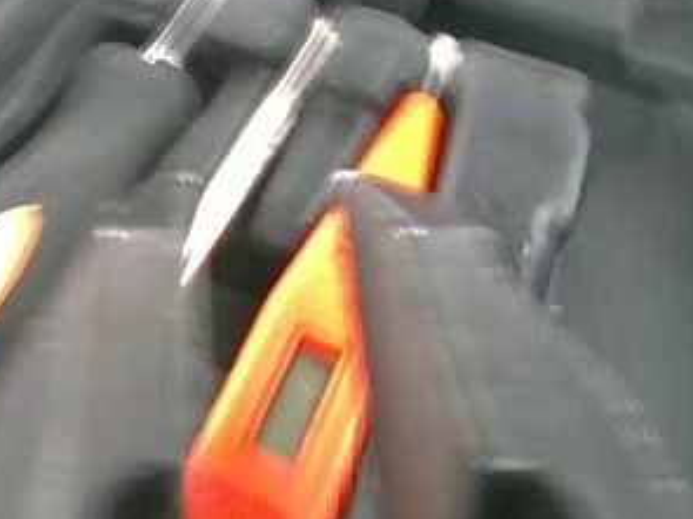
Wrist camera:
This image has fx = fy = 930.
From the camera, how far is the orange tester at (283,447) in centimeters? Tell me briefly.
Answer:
From where the picture was taken, the orange tester at (283,447) is about 10.7 cm away.
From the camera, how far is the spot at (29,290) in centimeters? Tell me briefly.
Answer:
From where the picture was taken, the spot at (29,290) is about 10.9 cm away.
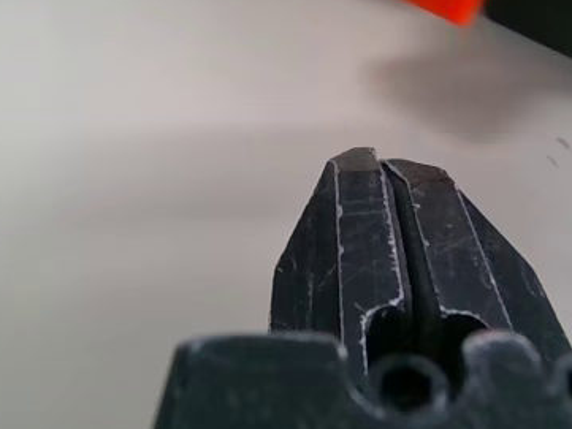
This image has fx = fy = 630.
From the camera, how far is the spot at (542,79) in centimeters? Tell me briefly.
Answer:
From where the picture was taken, the spot at (542,79) is about 13.6 cm away.
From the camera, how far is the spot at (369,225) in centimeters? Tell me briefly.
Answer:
From where the picture was taken, the spot at (369,225) is about 7.2 cm away.
